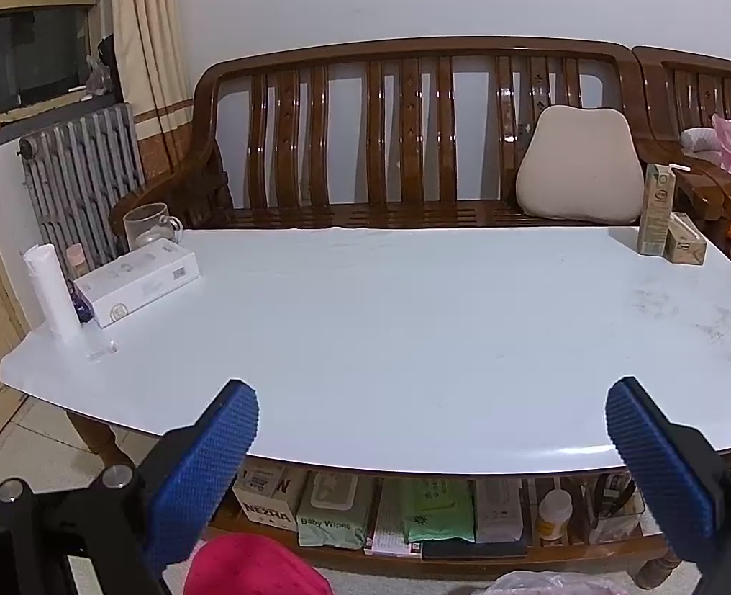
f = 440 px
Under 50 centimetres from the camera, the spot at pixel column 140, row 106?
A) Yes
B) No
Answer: B
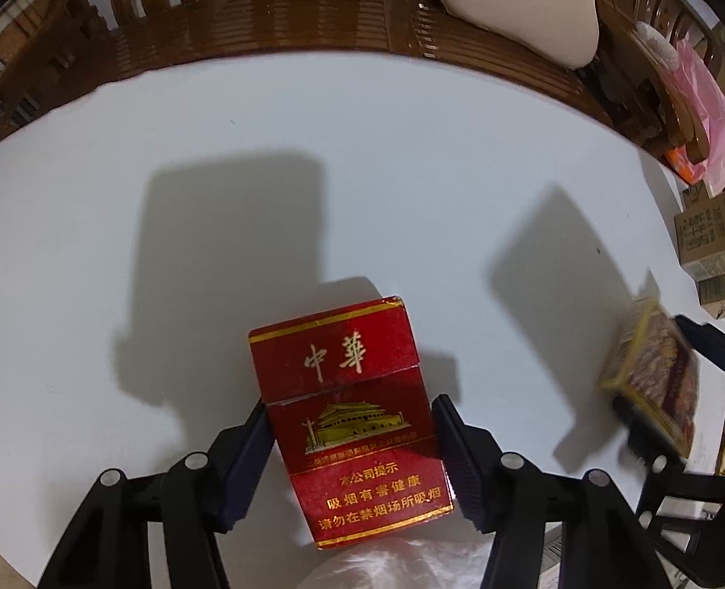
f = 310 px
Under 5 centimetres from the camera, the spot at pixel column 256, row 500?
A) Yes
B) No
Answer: B
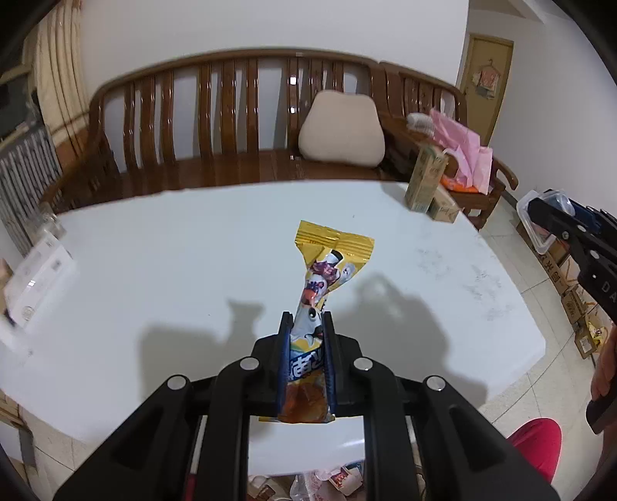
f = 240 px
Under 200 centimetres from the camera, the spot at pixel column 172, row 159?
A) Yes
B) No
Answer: A
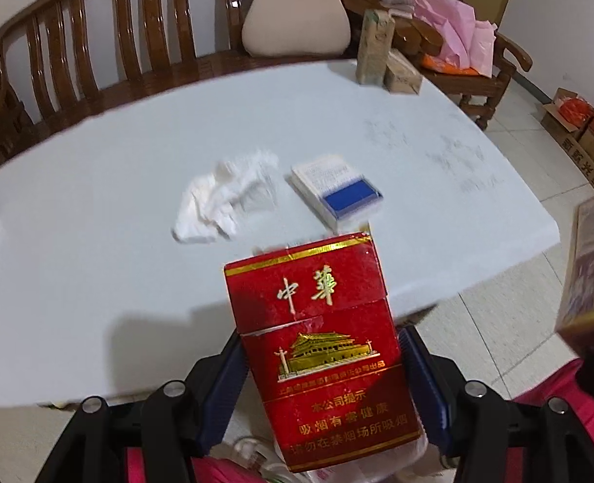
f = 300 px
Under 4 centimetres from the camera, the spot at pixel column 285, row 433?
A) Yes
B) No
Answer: B
